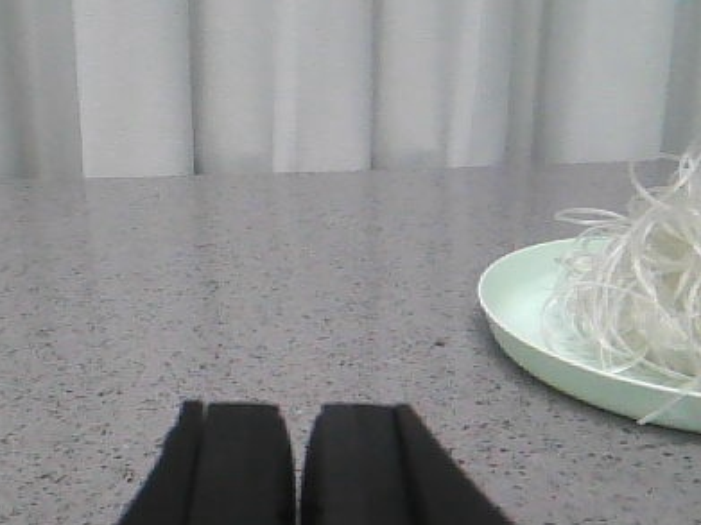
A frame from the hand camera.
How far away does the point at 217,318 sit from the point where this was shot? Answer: Maybe 43.1 centimetres.
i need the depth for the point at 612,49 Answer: Maybe 73.4 centimetres.
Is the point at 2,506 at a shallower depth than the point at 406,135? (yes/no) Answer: Yes.
